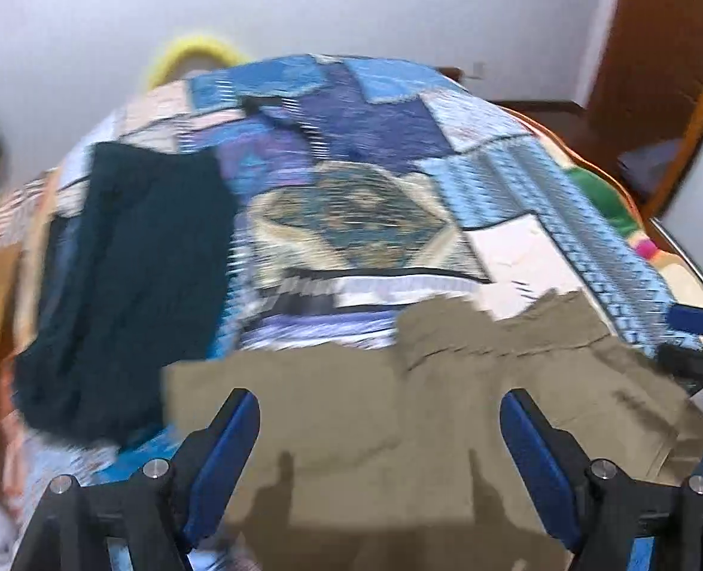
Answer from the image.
1. Where in the image can you see the dark teal garment?
column 133, row 283
2. Tell me the distance between the camera and the point at column 459, row 300. Measure in centimetres. Tell me briefly.
Approximately 24.2 cm.
3. Find the distance between the patchwork bedspread located at column 366, row 210 and the camera. Measure in centimetres. Tell me briefly.
34.1 cm, roughly.
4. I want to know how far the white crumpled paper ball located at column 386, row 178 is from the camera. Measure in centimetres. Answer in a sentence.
This photo doesn't show any white crumpled paper ball.
